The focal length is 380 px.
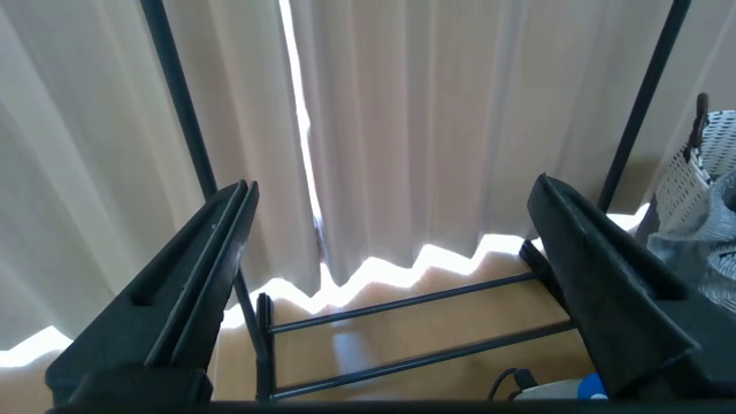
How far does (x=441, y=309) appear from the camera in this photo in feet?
3.097

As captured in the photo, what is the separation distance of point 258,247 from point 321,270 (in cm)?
17.1

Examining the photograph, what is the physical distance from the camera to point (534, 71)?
0.781m

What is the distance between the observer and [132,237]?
809mm

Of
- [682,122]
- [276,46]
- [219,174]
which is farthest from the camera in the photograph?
[682,122]

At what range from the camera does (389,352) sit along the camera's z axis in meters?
0.863

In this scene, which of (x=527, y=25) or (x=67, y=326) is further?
(x=67, y=326)

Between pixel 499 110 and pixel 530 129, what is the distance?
110 millimetres

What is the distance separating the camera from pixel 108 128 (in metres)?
0.668

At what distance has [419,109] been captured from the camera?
763mm

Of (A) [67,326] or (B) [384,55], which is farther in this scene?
(A) [67,326]

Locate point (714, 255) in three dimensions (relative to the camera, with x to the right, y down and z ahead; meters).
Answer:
(0.424, 0.057, 0.449)

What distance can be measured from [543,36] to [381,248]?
602 mm

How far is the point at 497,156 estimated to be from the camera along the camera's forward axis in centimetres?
89.4

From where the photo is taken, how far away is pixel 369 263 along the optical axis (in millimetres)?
1026

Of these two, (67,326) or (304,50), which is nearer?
(304,50)

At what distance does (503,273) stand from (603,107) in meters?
0.473

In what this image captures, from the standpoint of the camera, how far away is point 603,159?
950mm

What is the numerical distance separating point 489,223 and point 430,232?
0.558ft

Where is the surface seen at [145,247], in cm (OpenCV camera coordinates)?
(-48.6, 8.7, 83.5)

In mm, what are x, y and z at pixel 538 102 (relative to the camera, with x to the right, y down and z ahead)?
(388, -234, 826)

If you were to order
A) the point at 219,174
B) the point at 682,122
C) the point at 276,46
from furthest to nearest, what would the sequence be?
the point at 682,122 → the point at 219,174 → the point at 276,46

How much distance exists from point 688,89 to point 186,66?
1.103 meters
